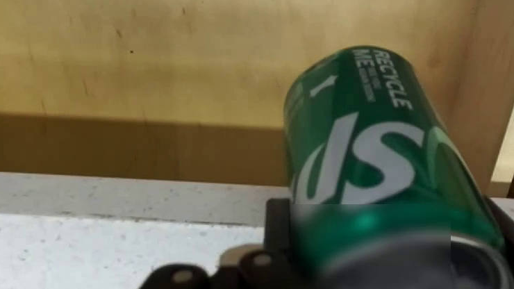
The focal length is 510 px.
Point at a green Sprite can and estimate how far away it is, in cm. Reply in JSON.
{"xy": [396, 233], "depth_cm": 12.4}
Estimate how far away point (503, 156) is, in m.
0.29
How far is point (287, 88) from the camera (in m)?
0.36
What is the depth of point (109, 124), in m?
0.38
